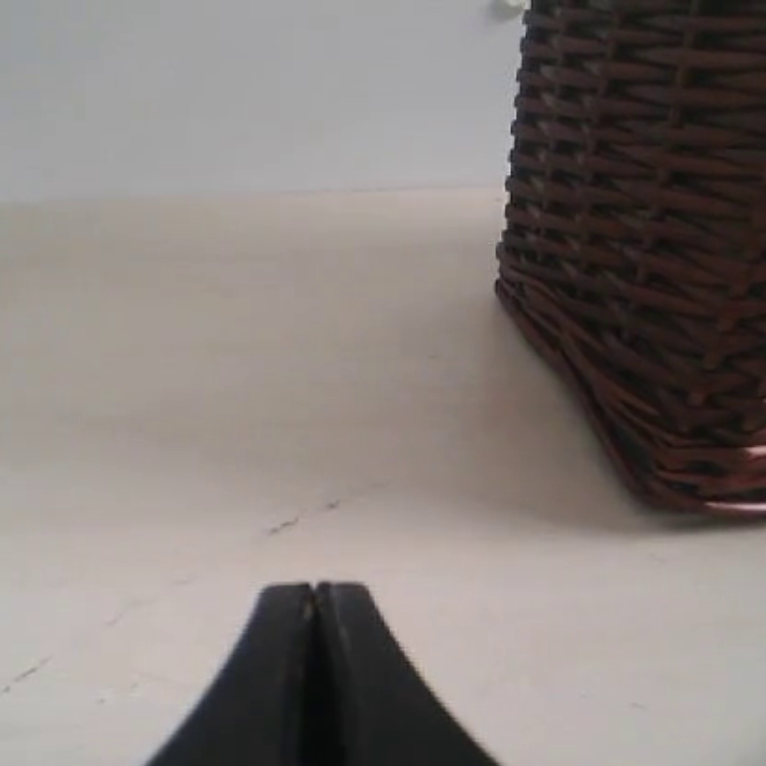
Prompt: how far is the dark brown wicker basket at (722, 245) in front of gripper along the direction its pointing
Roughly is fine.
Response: 24cm

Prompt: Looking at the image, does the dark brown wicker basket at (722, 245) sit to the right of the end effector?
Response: Yes

